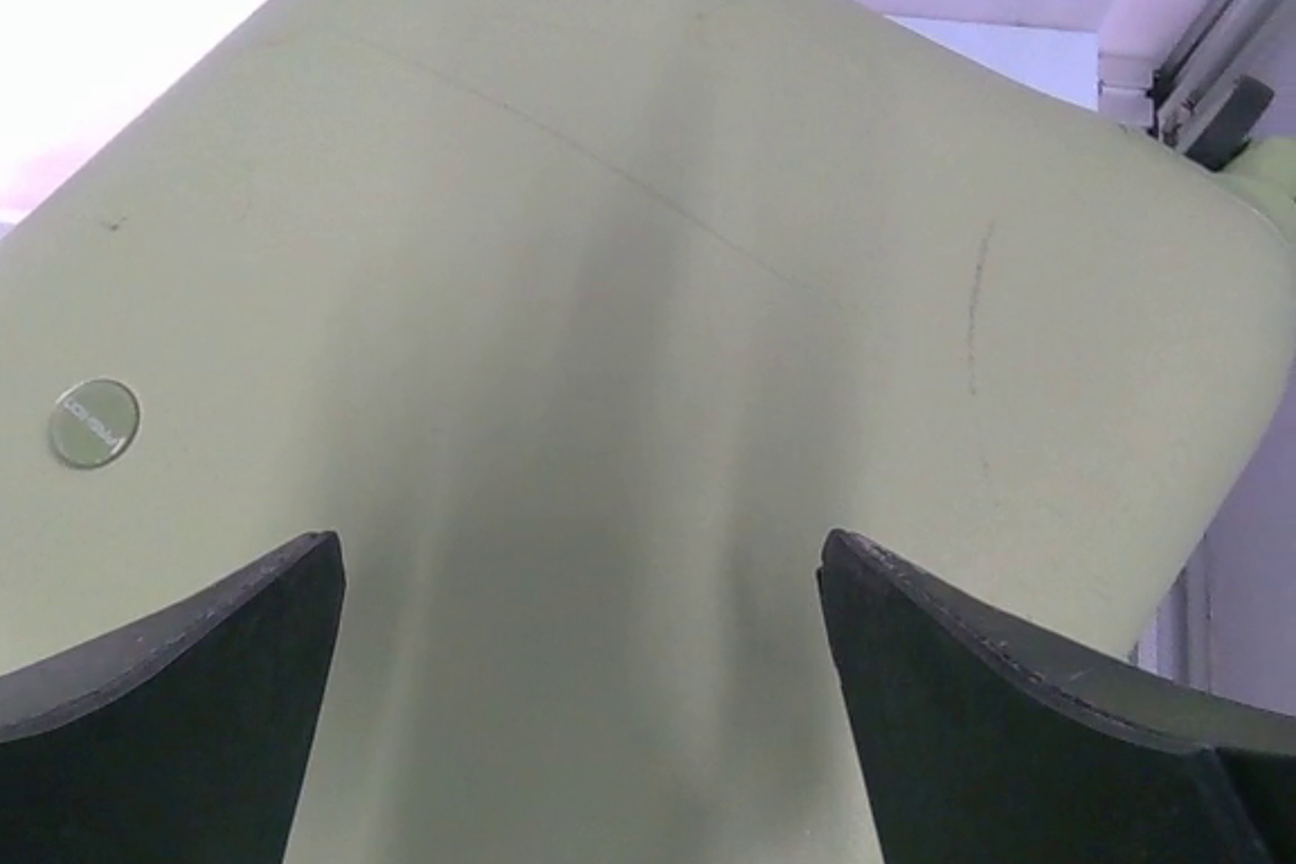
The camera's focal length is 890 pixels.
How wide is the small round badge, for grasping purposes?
2.6 cm
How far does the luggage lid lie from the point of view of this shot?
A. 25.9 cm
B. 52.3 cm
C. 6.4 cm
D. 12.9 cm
A
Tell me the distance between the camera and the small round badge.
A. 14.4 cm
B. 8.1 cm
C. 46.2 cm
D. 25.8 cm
D
